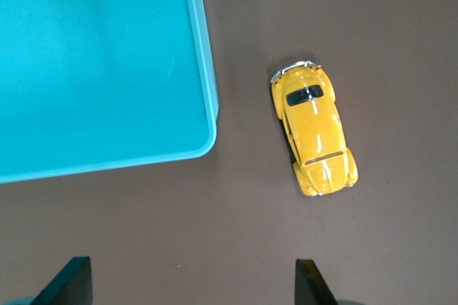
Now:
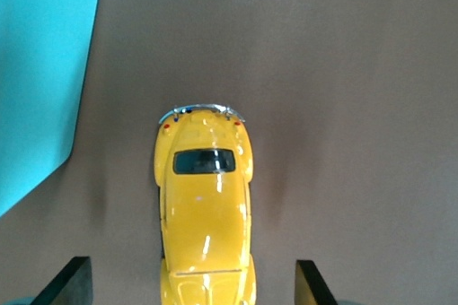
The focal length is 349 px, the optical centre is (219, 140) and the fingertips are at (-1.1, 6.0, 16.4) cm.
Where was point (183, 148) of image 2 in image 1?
[289, 92]
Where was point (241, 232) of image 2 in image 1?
[336, 130]
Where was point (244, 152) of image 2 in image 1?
[326, 84]
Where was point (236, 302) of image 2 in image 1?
[345, 175]
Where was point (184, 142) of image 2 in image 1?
[288, 88]
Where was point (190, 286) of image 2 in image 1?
[315, 170]
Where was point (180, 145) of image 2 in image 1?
[287, 91]
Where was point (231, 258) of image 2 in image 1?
[335, 147]
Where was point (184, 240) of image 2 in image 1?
[305, 141]
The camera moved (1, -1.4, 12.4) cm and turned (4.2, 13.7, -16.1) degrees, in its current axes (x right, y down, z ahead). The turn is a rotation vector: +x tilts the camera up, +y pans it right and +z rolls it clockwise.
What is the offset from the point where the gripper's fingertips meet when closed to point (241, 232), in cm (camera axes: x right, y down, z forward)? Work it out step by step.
In image 1: (336, 130)
Lens distortion: small
Corrected for the turn = (336, 130) rotated by (-4.2, -13.7, 16.1) degrees = (245, 175)
Shift in y = 175 - 232 = -57 px
Pixels from centre = 175 - 140 = 35 px
Depth = (focal length × move down - pixels from centre × move ahead) / shift = (349 × (-1.4) - 35 × 12.4) / (-57) = (-488.6 - 434) / (-57) = -922.6 / (-57) = 16.2 cm
Right of the camera = (x - centre x) × depth / focal length = (241 - 219) × 16.2 / 349 = 1.0 cm
Down from the camera = (y - centre y) × depth / focal length = (232 - 140) × 16.2 / 349 = 4.3 cm
Offset = (right, down, depth) - fingertips = (1.0, 4.3, 16.2) - (-1.1, 6.0, 16.4) = (2.1, -1.7, -0.2) cm
Would the fingertips close on that exact spot? maybe
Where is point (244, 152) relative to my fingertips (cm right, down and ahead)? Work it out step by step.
In image 1: (326, 84)
Lens distortion: small
Corrected for the turn = (326, 84) rotated by (-4.2, -13.7, 16.1) degrees = (247, 131)
Shift in y = 131 - 152 = -21 px
Pixels from centre = 131 - 140 = -9 px
Depth = (focal length × move down - pixels from centre × move ahead) / shift = (349 × (-1.4) - (-9) × 12.4) / (-21) = (-488.6 - (-111.6)) / (-21) = -377 / (-21) = 18.0 cm
Right of the camera = (x - centre x) × depth / focal length = (244 - 219) × 18.0 / 349 = 1.3 cm
Down from the camera = (y - centre y) × depth / focal length = (152 - 140) × 18.0 / 349 = 0.6 cm
Offset = (right, down, depth) - fingertips = (1.3, 0.6, 18.0) - (-1.1, 6.0, 16.4) = (2.4, -5.4, 1.6) cm
Would the fingertips close on that exact spot? no
